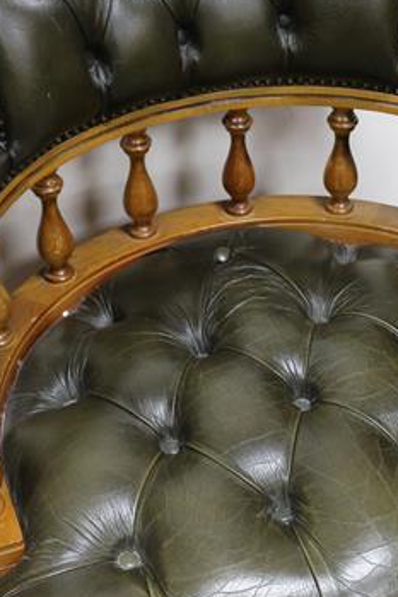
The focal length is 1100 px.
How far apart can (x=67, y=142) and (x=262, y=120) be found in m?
0.47

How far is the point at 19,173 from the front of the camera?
3.61 feet

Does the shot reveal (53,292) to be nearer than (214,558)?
No

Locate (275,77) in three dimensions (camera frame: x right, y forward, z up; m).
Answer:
(0.09, 1.22, 0.24)

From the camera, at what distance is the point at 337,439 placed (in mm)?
1027

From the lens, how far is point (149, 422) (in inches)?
42.1

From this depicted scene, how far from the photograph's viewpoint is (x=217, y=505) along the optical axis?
0.98 metres

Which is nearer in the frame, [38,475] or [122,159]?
[38,475]

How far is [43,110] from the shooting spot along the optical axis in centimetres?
107

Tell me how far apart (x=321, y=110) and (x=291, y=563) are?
2.59ft

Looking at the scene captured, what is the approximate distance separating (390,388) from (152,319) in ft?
0.85

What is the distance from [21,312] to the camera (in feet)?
3.89

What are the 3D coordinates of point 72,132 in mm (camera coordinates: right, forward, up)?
(-127, 1137, 169)

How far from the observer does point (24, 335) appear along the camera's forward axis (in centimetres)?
116

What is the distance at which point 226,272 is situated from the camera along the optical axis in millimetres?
1208

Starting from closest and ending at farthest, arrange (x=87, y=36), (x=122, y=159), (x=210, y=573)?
(x=210, y=573)
(x=87, y=36)
(x=122, y=159)

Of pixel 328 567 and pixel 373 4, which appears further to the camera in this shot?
pixel 373 4

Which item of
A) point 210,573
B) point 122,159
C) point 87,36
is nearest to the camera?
point 210,573

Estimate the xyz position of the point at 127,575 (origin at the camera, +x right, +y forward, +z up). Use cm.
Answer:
(-6, 94, -24)

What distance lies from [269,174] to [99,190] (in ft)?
0.85

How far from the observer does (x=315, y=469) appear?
100 centimetres

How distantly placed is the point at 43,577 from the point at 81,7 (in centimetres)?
54

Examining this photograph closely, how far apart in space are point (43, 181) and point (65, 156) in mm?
35
